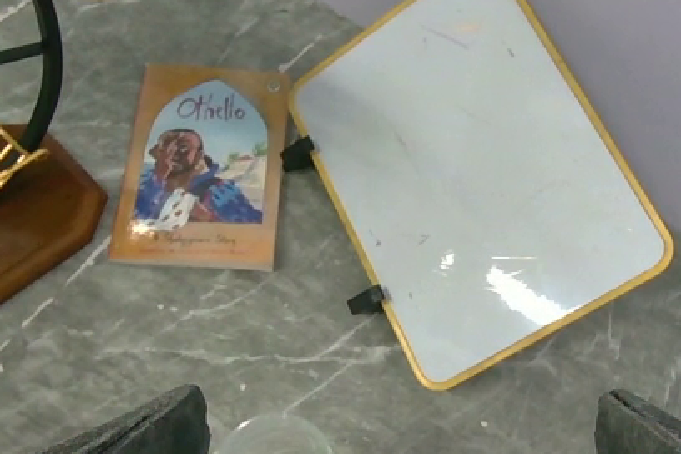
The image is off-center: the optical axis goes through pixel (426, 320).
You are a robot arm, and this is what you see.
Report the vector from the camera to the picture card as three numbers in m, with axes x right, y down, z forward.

(-0.194, -0.130, 0.558)

